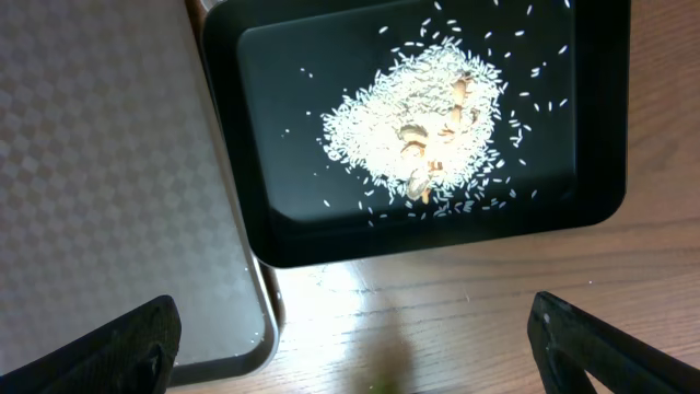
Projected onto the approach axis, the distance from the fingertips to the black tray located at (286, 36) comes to 21.7 centimetres.
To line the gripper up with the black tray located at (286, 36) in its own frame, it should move 4.7 centimetres left and 6.9 centimetres up.
